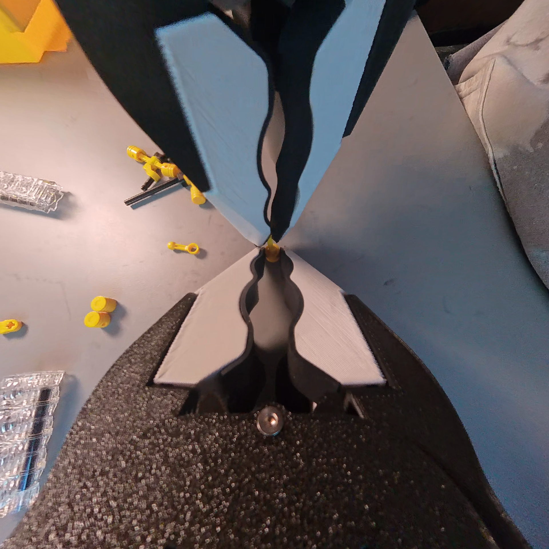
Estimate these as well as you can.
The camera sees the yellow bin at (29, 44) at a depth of 8in.
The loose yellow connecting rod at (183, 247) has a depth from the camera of 6in.
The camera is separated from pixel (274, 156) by 4in.
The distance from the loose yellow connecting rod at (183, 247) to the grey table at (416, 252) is 6in.
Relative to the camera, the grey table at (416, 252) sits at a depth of 6in.
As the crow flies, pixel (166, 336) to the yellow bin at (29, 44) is 13in.
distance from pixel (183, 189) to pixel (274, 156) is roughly 4in
